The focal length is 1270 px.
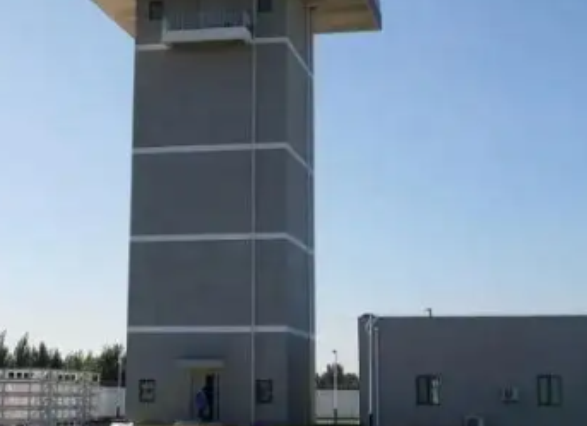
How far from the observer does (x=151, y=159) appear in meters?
51.0

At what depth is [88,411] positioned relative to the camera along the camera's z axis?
50.2 metres

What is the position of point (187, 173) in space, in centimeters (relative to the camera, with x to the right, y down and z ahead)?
(-423, -158, 5065)

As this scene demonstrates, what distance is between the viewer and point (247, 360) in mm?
49101

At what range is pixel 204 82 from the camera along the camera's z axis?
50981 mm

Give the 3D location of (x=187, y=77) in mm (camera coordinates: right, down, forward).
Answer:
(-4304, -5484, 51211)

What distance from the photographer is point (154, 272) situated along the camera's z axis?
165ft

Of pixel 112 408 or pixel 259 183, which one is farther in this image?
pixel 112 408

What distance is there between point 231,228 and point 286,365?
5647 mm

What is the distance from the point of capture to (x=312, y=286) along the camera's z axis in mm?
54427

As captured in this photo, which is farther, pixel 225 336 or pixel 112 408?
pixel 112 408

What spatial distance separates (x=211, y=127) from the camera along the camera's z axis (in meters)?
50.6

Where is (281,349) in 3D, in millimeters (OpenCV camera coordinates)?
(-461, 5187, 49042)

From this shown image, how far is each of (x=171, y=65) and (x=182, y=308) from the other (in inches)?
386

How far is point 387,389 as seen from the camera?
2158 inches

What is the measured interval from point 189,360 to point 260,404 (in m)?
3.26

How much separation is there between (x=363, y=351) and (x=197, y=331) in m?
8.37

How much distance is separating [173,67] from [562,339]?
64.4ft

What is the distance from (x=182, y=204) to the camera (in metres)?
50.5

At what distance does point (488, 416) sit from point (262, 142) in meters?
15.2
